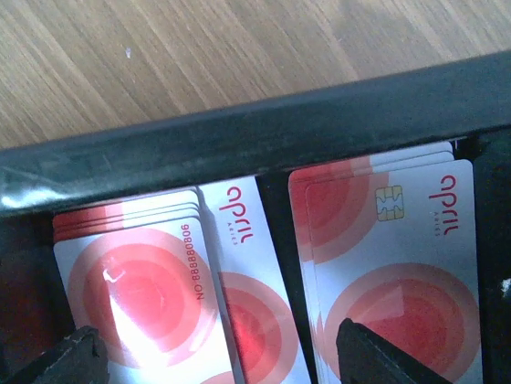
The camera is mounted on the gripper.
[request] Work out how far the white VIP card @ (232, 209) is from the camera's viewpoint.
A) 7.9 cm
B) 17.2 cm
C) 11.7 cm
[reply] C
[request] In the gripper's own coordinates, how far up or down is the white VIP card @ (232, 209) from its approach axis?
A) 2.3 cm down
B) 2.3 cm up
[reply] B
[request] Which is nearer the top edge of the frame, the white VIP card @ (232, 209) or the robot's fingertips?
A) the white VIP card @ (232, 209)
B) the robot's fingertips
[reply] A
